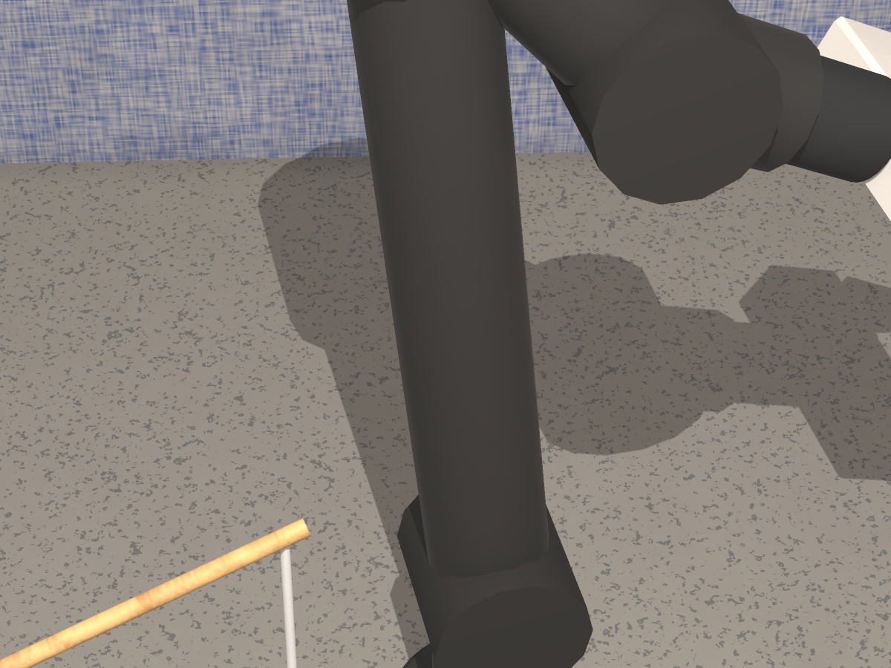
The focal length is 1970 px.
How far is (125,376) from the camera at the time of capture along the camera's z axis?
1.432 meters

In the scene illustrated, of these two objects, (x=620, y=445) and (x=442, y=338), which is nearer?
(x=442, y=338)

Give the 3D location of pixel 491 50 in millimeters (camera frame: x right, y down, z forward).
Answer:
(20, -122, 848)

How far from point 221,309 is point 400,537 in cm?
42.6

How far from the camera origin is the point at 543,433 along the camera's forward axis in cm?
138.8

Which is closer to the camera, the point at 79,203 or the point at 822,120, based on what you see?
the point at 822,120

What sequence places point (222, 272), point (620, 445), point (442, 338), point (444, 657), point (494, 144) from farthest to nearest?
point (222, 272) > point (620, 445) > point (444, 657) > point (442, 338) > point (494, 144)

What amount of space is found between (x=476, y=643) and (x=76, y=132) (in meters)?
0.739

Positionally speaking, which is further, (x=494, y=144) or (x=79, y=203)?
(x=79, y=203)

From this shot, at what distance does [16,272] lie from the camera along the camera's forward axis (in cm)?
152.8

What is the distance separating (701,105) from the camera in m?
0.855

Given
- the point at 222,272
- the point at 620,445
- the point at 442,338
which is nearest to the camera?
the point at 442,338

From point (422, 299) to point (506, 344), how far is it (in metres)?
0.052

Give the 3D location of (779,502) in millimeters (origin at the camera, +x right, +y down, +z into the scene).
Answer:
(226, 114, 1336)

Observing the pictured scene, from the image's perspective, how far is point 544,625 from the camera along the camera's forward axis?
1.055 m

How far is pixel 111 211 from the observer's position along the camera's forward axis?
1591 millimetres

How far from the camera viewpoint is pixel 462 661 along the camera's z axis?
1057 mm

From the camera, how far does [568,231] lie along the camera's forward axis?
157.6 cm

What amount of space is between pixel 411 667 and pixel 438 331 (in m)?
0.311

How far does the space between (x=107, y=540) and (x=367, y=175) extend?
1.494 feet

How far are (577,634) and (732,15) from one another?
0.369 metres

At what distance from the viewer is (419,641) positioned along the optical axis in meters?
1.236

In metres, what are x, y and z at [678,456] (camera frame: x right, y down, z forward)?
(0.162, 0.085, 1.371)
